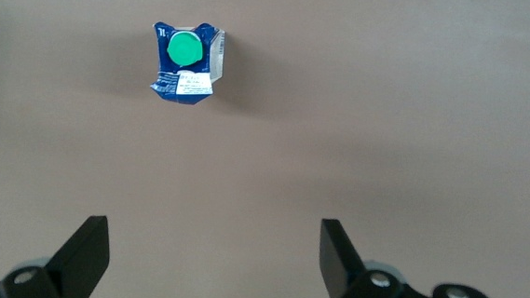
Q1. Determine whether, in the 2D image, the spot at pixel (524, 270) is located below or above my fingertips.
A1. The spot at pixel (524, 270) appears below the fingertips in the 2D image.

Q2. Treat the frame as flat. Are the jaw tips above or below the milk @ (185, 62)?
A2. In the frame, the jaw tips are below the milk @ (185, 62).

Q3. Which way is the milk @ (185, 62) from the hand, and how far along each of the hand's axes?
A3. Head 4.2 centimetres left, 7.0 centimetres up and 20.0 centimetres forward.

